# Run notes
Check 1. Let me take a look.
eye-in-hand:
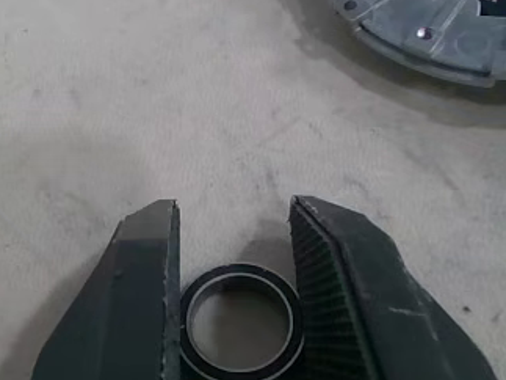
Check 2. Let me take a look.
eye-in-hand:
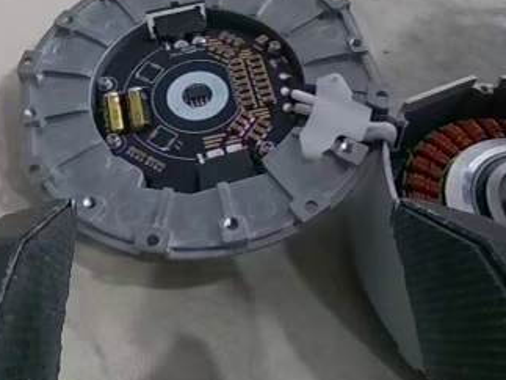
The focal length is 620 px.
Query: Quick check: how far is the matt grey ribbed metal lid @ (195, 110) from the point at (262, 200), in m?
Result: 0.031
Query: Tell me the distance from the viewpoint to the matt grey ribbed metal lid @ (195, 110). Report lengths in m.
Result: 0.148
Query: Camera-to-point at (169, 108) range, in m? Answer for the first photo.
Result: 0.122
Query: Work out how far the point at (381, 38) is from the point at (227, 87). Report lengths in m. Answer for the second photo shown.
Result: 0.096
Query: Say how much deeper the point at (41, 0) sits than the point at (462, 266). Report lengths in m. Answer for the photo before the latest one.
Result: 0.040
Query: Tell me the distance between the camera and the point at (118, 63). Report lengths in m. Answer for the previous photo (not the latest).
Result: 0.130
